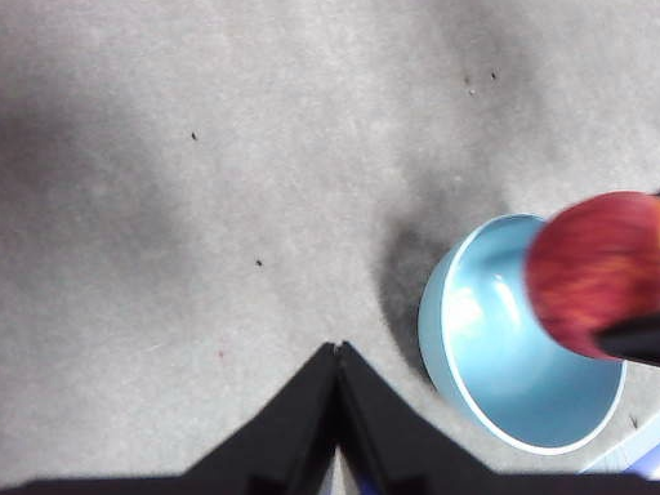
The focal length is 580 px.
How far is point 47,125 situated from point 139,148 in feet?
0.135

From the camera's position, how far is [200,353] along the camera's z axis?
27.7 centimetres

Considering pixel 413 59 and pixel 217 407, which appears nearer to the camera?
pixel 217 407

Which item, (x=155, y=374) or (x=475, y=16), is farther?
(x=475, y=16)

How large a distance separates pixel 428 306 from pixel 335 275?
53 mm

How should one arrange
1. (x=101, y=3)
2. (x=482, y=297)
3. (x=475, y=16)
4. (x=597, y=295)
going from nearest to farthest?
(x=597, y=295) → (x=101, y=3) → (x=482, y=297) → (x=475, y=16)

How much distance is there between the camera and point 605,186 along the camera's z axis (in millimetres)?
420

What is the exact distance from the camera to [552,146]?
40.6 cm

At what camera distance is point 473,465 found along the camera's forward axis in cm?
7.8

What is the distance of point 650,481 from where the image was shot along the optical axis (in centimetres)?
5.6

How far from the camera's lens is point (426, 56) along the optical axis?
37.6 centimetres

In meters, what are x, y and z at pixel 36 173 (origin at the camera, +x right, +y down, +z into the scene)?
(-0.131, -0.033, 0.265)

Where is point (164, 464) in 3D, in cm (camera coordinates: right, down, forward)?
(-7.3, 9.6, 26.0)

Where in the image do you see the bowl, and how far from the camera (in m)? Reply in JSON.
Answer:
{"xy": [494, 359], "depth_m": 0.344}

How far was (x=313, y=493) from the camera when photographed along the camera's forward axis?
3.73 inches

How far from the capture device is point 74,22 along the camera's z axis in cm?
28.7

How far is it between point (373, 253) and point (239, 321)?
3.41 inches

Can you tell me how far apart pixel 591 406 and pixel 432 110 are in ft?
0.639
